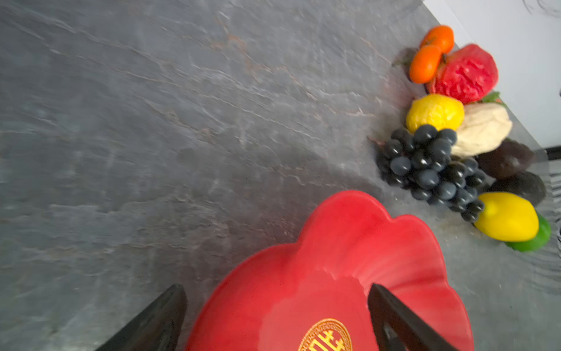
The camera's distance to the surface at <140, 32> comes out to 13.8 cm.
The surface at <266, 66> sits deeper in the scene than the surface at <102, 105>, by 6.0 cm.
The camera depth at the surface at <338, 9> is 24.1 cm.
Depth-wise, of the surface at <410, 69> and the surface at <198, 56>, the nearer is the surface at <198, 56>.
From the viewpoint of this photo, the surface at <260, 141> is 16.9 cm away.
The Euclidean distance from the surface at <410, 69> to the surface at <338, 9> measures 12.5 cm.
